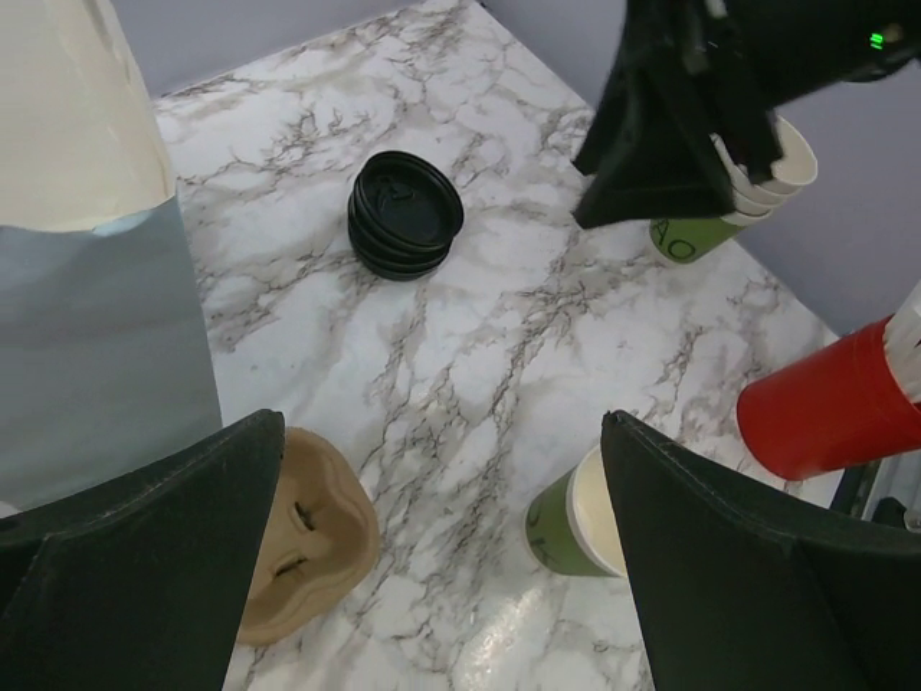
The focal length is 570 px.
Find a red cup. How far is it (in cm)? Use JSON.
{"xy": [832, 411], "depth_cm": 46.8}
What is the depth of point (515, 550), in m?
0.428
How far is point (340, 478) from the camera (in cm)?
33.7
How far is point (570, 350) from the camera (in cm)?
52.6
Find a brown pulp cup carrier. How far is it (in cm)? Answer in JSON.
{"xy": [321, 540], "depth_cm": 35.7}
